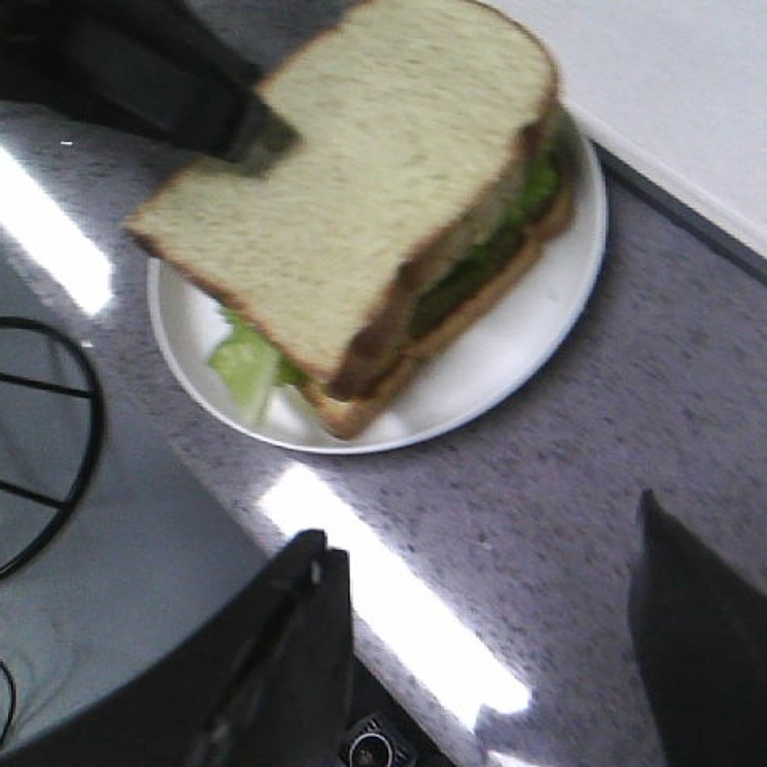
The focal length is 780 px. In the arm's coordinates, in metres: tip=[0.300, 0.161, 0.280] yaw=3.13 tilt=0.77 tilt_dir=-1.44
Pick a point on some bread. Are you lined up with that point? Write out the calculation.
Bread: pixel (421, 104)
Going straight down, the gripper lands at: (560, 648)
Error right in the image ~ -0.034 m
Error up in the image ~ 0.175 m
Image right, in the arm's axes = (cos(yaw), sin(yaw)) = (cos(3.13), sin(3.13)) = (-1.000, 0.012)
Image up, in the arm's axes = (-sin(yaw), cos(yaw)) = (-0.012, -1.000)
Move = error right * image right + error up * image up = -0.034 * (-1.000, 0.012) + 0.175 * (-0.012, -1.000) = (0.032, -0.175) m
New position = tip + move = (0.300, 0.161) + (0.032, -0.175) = (0.332, -0.014) m
Length of the move = sqrt(0.032**2 + (-0.175)**2) = 0.178 m
Lined up (within 0.02 m)? 0.178 >= 0.02, so no
